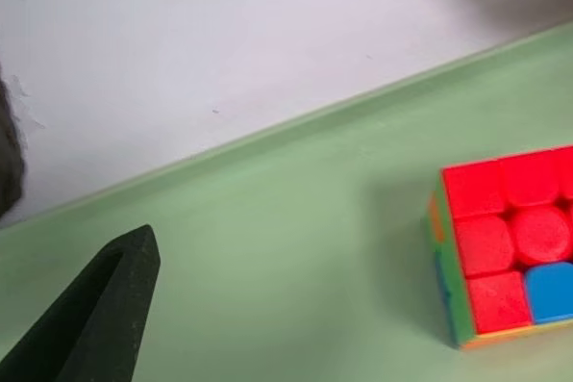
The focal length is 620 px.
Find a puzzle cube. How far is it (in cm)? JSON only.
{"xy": [524, 208], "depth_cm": 19.7}
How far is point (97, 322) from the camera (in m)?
0.091
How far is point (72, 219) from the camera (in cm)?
26.1
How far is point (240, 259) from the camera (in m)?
0.256
